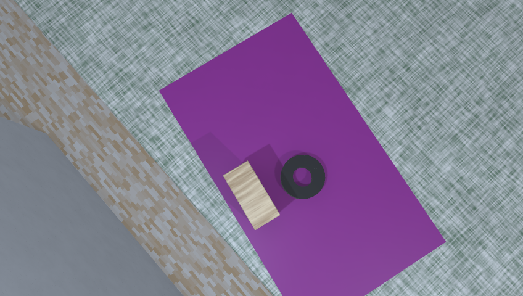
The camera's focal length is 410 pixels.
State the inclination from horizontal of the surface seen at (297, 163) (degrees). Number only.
0
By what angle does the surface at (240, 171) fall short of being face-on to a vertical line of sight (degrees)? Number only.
0
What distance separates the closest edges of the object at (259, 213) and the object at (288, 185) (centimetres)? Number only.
3.1
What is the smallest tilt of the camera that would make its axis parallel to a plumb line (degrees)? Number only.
9
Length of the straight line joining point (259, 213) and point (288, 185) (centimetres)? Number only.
11.9
